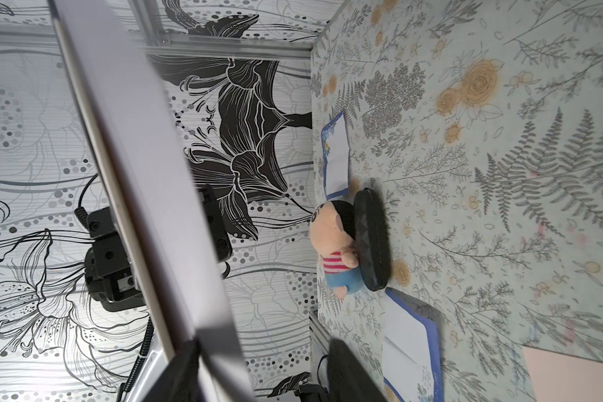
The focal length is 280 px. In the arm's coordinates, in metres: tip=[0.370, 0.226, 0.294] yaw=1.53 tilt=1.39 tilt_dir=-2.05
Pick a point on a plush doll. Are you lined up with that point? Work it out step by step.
Plush doll: at (331, 231)
Spot straight below the gripper: (265, 355)
Error right in the picture ≈ -0.392 m (measured in the arm's xy plane; from this camera angle, the point appears right of the landing spot)
Error up in the picture ≈ -0.019 m (measured in the arm's xy plane; from this camera angle, the point appears above the landing spot)
Picture right, in the arm's axes = (cos(yaw), sin(yaw)) = (cos(1.53), sin(1.53)) = (0.041, 0.999)
Picture up, in the arm's axes = (-sin(yaw), cos(yaw)) = (-0.999, 0.041)
Move = error right * picture right + error up * picture up = -0.392 * (0.041, 0.999) + (-0.019) * (-0.999, 0.041) = (0.003, -0.392) m
Target = tip + move = (0.370, 0.226) + (0.003, -0.392) = (0.373, -0.166) m
Distance to move = sqrt(0.003^2 + (-0.392)^2) = 0.392 m
Lined up (within 0.02 m)? 0.392 >= 0.02, so no
